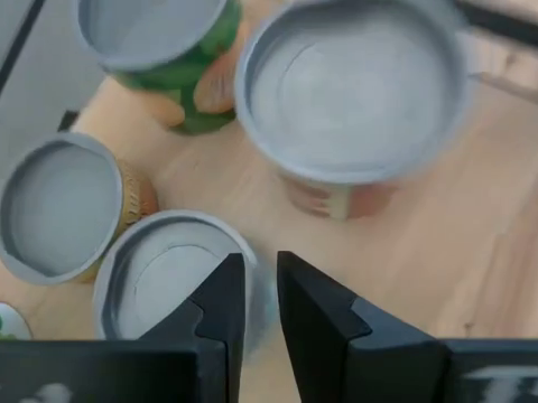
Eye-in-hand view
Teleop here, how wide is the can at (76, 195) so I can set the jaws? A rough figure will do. 6 cm
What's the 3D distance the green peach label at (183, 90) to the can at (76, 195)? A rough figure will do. 6 cm
